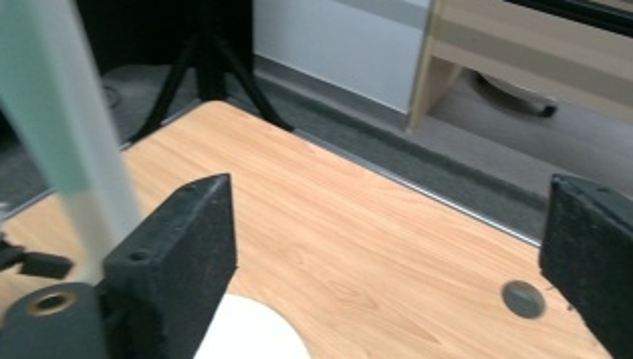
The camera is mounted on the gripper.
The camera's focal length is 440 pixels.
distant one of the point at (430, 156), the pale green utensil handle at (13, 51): the point at (430, 156)
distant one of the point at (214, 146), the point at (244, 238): the point at (214, 146)
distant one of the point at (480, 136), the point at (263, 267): the point at (480, 136)
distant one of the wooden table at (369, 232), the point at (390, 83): the point at (390, 83)
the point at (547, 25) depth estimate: 1.215 m
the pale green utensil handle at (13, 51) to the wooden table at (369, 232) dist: 0.465 m
